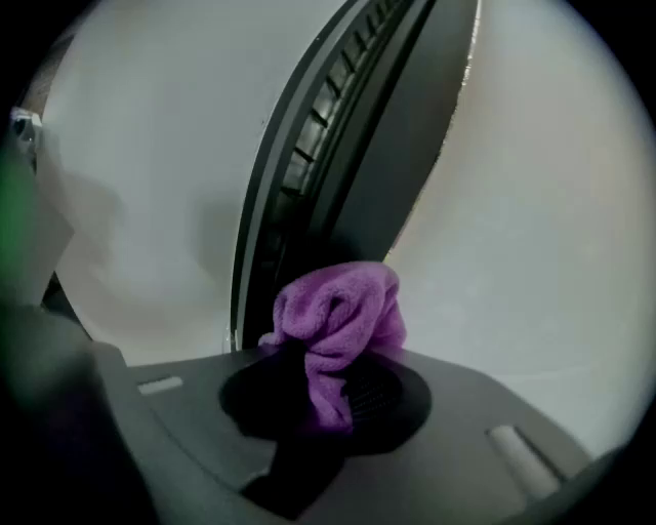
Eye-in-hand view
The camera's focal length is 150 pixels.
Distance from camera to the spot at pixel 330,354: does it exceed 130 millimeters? no
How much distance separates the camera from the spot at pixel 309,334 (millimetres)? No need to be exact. 77 millimeters
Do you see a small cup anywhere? no
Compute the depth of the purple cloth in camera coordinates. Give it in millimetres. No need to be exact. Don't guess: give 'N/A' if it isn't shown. 77 millimeters
